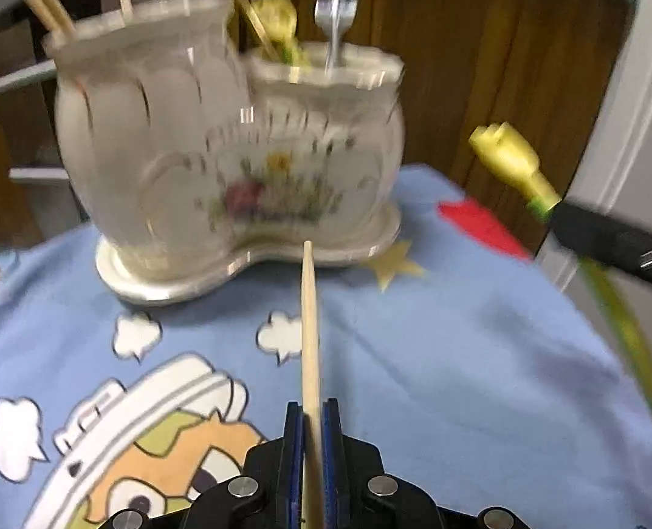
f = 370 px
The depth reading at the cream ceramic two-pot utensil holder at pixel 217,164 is 14.8 cm.
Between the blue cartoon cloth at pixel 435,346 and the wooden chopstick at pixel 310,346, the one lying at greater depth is the blue cartoon cloth.
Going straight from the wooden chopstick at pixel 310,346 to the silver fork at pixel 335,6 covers 19.3 cm.
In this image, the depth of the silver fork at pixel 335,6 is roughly 18.5 cm.
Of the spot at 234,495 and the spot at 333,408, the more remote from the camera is the spot at 333,408.
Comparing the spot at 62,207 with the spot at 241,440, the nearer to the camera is the spot at 241,440.
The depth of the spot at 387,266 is 23.4 cm.
